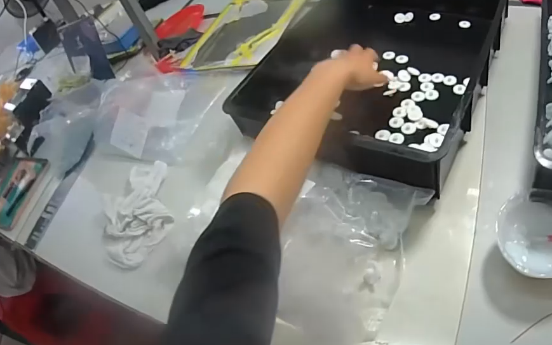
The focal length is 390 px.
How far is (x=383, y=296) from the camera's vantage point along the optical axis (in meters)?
0.425

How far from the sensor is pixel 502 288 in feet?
1.235

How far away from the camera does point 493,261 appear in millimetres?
402

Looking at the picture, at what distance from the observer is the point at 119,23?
1.073 m

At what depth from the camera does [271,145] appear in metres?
0.384

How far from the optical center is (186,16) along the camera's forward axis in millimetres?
1081

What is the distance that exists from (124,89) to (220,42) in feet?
0.908

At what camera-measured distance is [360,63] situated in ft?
1.671

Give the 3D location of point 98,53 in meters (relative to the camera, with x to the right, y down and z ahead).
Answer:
(-0.517, -0.338, 1.007)

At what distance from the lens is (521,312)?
13.75 inches

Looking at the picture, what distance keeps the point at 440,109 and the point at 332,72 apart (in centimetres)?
21.2

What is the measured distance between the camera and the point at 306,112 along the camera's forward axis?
407mm

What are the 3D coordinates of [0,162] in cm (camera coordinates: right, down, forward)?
(-86.3, -3.7, 99.4)

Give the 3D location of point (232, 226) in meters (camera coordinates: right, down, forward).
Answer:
(-0.035, 0.042, 0.307)
